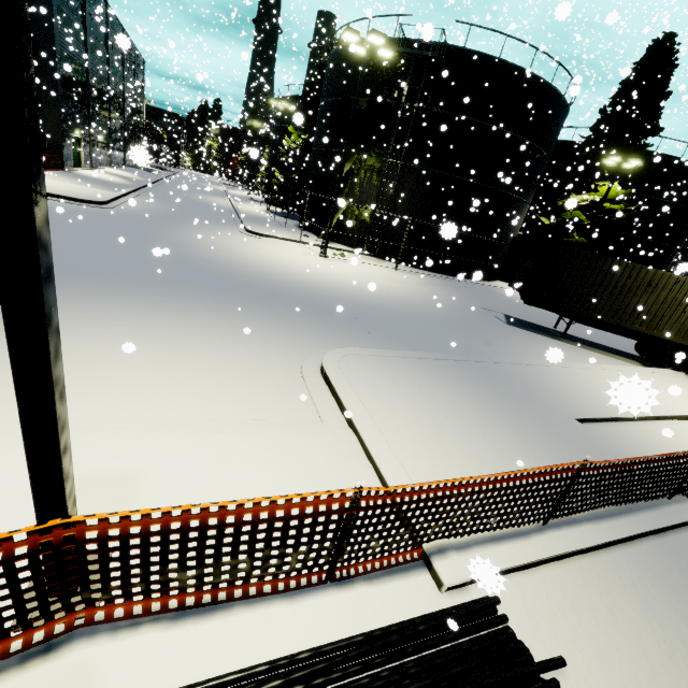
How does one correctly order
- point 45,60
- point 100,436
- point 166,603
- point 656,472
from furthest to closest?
point 45,60
point 656,472
point 100,436
point 166,603

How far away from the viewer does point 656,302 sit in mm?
13477

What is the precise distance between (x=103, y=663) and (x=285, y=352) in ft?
19.0

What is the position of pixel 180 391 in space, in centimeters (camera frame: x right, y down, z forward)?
(-268, 78, 563)

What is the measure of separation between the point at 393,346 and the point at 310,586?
7.12m

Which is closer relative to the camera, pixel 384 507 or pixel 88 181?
pixel 384 507

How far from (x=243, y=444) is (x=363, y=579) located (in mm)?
2259

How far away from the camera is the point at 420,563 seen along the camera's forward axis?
3738mm

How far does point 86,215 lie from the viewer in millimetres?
15562

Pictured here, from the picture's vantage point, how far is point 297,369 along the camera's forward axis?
725cm

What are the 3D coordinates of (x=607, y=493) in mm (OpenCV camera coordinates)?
(3629, 2062, 4730)

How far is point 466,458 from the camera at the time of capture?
17.7ft

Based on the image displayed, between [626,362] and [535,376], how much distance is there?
8.08 m

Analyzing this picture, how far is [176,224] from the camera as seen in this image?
1872 cm

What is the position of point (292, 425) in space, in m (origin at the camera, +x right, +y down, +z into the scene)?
(-0.81, 1.29, 5.47)

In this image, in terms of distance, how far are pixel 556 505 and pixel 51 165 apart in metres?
34.6

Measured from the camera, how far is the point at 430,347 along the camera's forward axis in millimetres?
10391

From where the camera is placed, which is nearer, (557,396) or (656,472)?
(656,472)

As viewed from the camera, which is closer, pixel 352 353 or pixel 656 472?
pixel 656 472

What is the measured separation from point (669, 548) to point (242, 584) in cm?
583

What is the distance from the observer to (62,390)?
2148 millimetres

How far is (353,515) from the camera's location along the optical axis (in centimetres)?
299

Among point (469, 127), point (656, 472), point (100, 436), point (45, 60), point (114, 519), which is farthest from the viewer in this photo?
point (45, 60)
